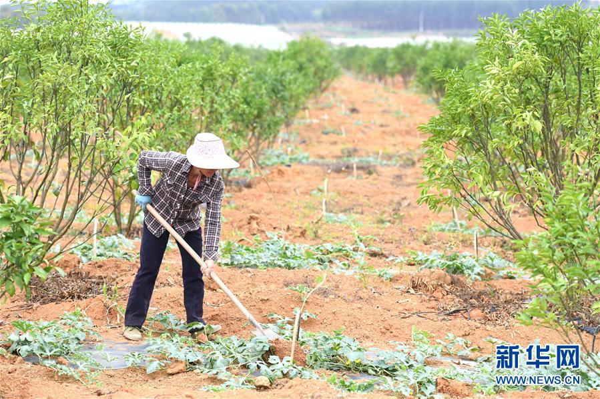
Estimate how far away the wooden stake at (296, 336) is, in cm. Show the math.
Opposite edges: (299, 309), (291, 362)
Real size ≈ 33.4 cm
Apparent size = √((299 - 291)² + (362 - 309)²) = 54 px
Focal length ≈ 1340 px
Depth = focal length · real size / apparent size = 1340 · 33.4 / 54 = 828.8 cm
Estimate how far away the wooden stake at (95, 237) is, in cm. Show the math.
Opposite edges: (95, 218), (94, 256)
Real size ≈ 38.3 cm
Apparent size = √((95 - 94)² + (256 - 218)²) = 38 px
Depth = focal length · real size / apparent size = 1340 · 38.3 / 38 = 1350.6 cm
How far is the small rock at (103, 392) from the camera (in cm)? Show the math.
Opposite edges: (95, 393), (114, 390)
Real size ≈ 11.0 cm
Apparent size = √((114 - 95)² + (393 - 390)²) = 19 px
Depth = focal length · real size / apparent size = 1340 · 11.0 / 19 = 775.8 cm
